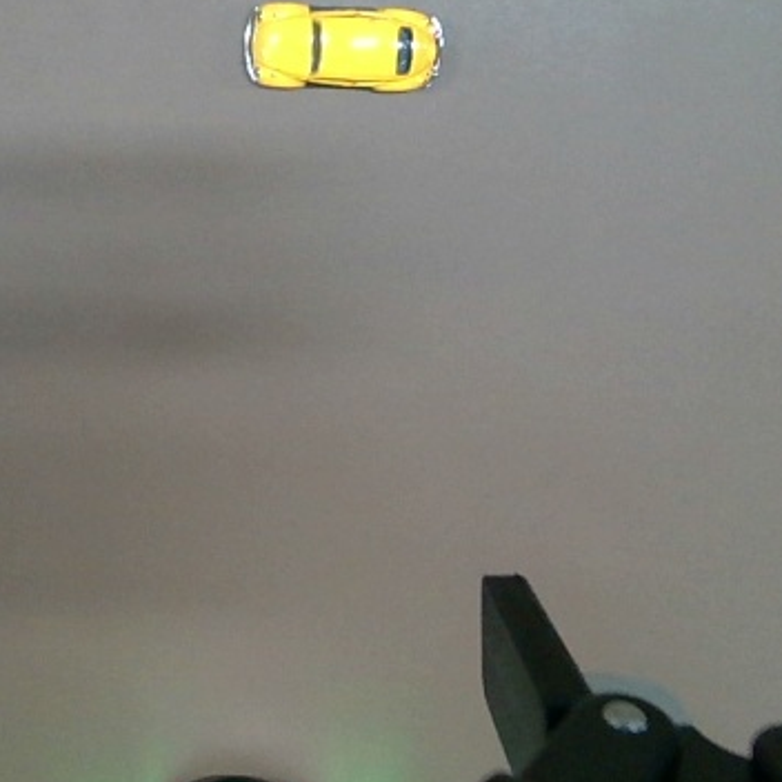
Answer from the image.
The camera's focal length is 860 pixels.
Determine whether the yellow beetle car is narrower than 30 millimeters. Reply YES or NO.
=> NO
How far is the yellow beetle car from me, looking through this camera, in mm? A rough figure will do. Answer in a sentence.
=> Its depth is about 467 millimeters.
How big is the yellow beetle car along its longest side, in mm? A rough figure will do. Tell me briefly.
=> close to 110 millimeters
